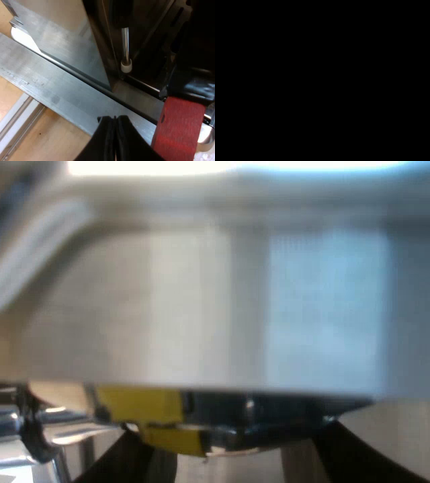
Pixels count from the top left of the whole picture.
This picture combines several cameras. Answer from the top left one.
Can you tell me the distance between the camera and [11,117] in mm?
275

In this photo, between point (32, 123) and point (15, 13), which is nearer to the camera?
point (15, 13)

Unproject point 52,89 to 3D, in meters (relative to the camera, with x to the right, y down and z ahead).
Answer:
(-0.073, 0.005, 0.259)

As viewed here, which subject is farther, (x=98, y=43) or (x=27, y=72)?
(x=27, y=72)

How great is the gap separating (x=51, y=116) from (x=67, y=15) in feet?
0.61

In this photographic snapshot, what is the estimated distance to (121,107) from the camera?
0.24 meters

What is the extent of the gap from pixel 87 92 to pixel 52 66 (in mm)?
61

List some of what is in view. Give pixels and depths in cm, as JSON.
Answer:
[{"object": "thin shiny metal tube", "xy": [125, 47], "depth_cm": 18.2}, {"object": "coffee machine", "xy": [67, 50], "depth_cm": 21.7}]

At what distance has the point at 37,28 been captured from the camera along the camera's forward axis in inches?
8.44

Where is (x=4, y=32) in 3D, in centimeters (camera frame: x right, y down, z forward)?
(-16.7, -8.4, 32.3)

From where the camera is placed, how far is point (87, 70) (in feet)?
0.78

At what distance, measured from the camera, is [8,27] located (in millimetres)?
325

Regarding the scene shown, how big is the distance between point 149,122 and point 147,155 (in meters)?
0.17

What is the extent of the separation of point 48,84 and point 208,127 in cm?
19.6

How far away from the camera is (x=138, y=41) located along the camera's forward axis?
24.5 cm

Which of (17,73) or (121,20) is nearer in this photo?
(121,20)

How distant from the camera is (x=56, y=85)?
0.26 m

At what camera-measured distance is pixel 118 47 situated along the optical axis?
7.63 inches
